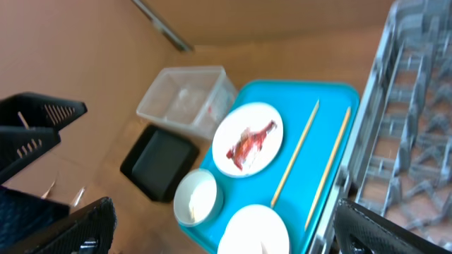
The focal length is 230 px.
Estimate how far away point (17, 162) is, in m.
0.218
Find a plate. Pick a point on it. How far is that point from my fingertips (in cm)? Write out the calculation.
Where the fingertips would meet: pixel (223, 210), depth ≈ 9.5 cm
Plate: pixel (251, 117), depth ≈ 56.8 cm
Ahead = object depth - fingertip depth = 56.8 - 9.5 = 47.3 cm
Right of the fingertips ≈ 6.9 cm
Down from the fingertips ≈ -5.6 cm
Distance = √(ahead² + right² + down²) = √(47.3² + 6.9² + (-5.6)²) = 48.1 cm
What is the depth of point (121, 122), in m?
0.983
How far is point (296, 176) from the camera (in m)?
0.437
